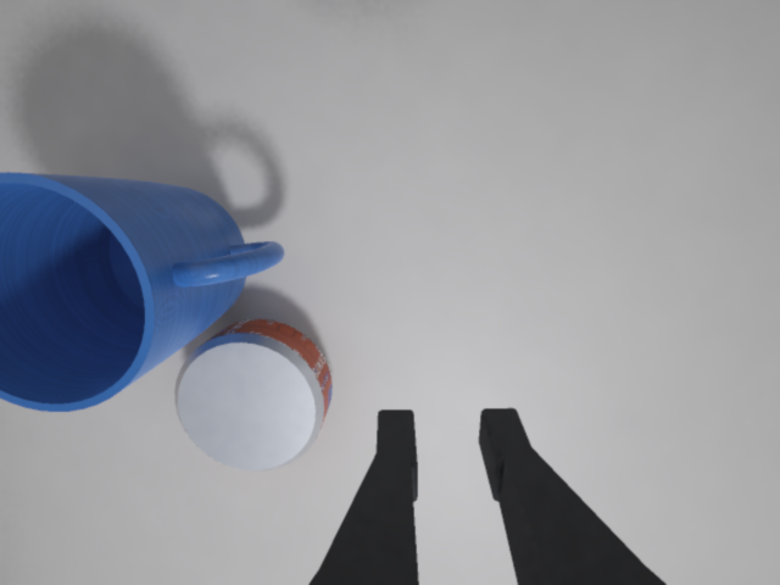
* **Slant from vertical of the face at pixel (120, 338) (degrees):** 2
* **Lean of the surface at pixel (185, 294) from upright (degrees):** 0
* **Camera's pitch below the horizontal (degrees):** 76
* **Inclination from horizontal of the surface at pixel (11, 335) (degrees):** 90
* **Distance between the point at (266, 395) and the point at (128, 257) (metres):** 0.12
